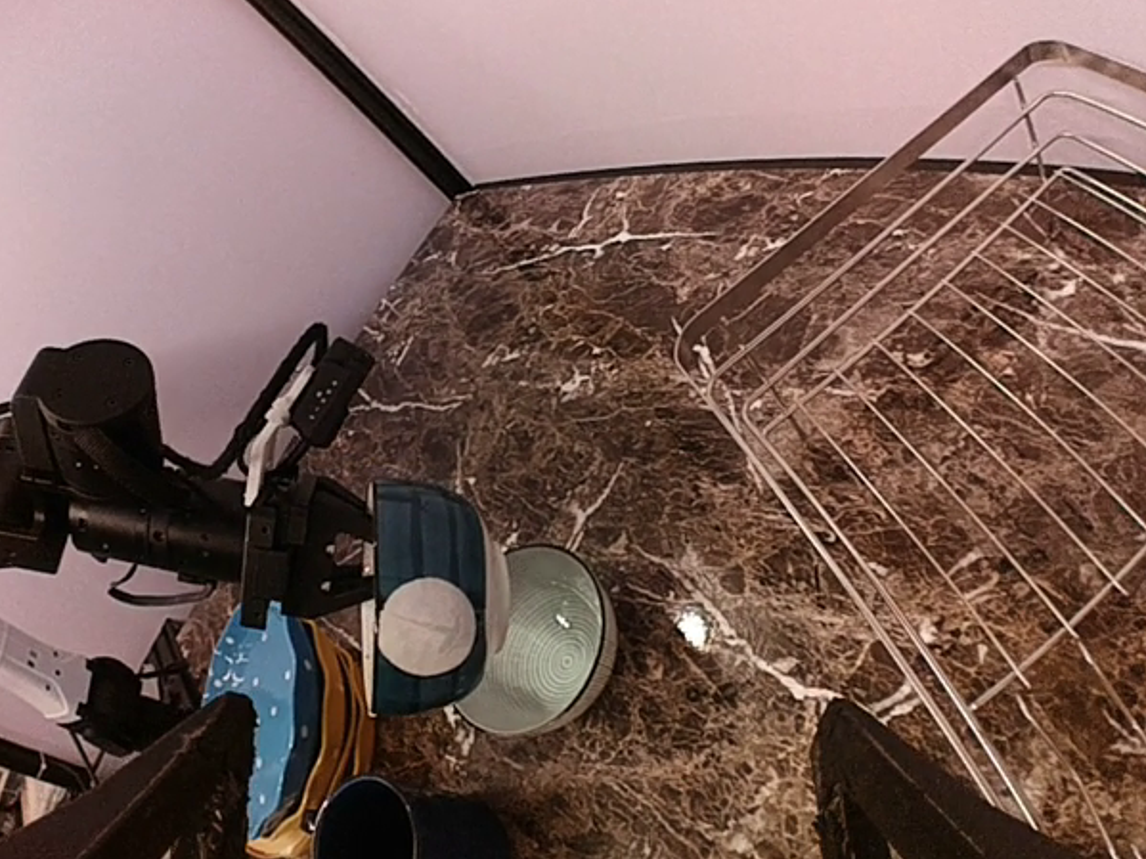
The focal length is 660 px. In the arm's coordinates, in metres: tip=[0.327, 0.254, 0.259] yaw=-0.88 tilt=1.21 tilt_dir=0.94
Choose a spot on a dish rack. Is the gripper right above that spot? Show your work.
Dish rack: at (930, 372)
Where the gripper would land: (833, 798)
Error right in the image ~ 0.113 m
Error up in the image ~ 0.213 m
Image right, in the arm's axes = (cos(yaw), sin(yaw)) = (cos(-0.88), sin(-0.88)) = (0.637, -0.771)
Image up, in the arm's axes = (-sin(yaw), cos(yaw)) = (0.771, 0.637)
Move = error right * image right + error up * image up = 0.113 * (0.637, -0.771) + 0.213 * (0.771, 0.637) = (0.236, 0.049) m
Target = tip + move = (0.327, 0.254) + (0.236, 0.049) = (0.563, 0.303) m
Length of the move = sqrt(0.236**2 + 0.049**2) = 0.241 m
Lined up (within 0.02 m)? 0.241 >= 0.02, so no
